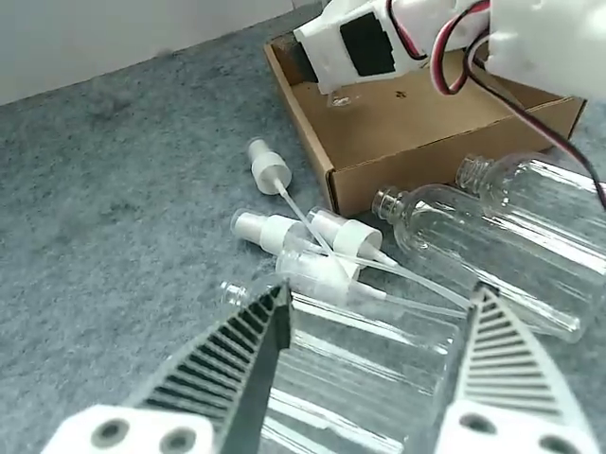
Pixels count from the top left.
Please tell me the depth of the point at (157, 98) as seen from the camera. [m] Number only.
0.374
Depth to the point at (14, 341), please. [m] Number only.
0.248
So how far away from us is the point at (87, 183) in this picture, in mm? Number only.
321
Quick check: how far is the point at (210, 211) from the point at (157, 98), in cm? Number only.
15.3
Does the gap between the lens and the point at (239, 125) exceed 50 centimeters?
no
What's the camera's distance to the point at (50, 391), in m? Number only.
0.225
